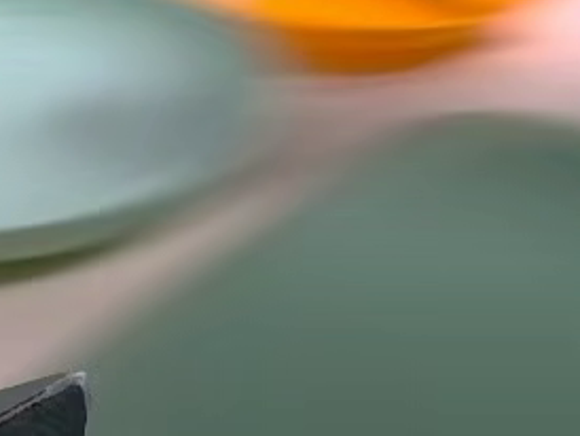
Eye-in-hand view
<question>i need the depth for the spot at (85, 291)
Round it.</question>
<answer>25 cm.</answer>
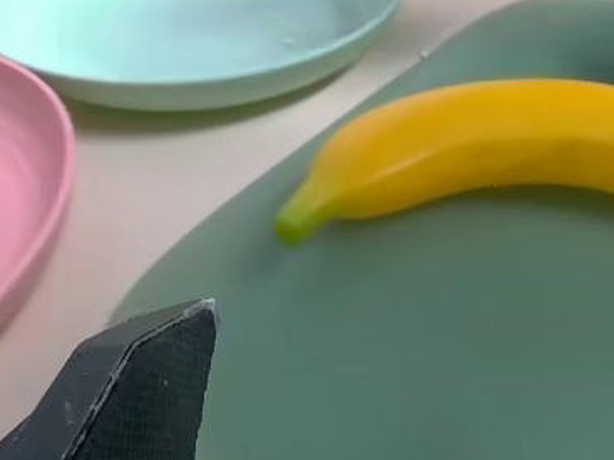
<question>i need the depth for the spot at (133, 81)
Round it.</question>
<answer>25 cm.</answer>
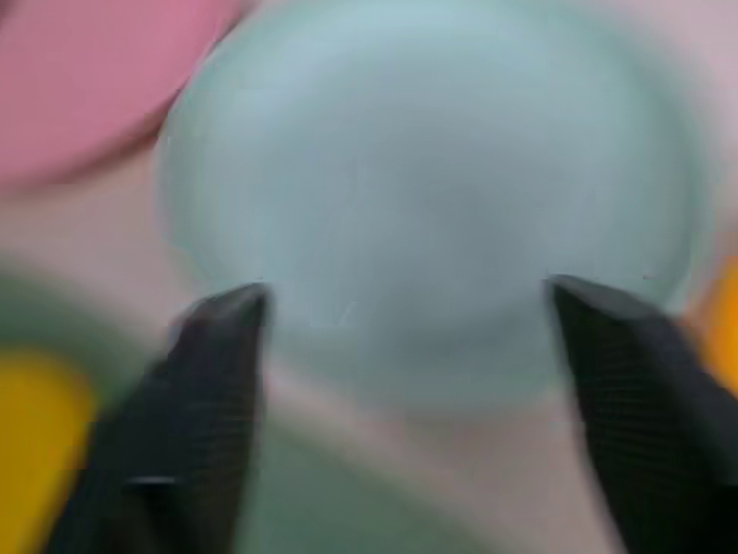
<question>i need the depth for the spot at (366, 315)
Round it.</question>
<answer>20 cm.</answer>
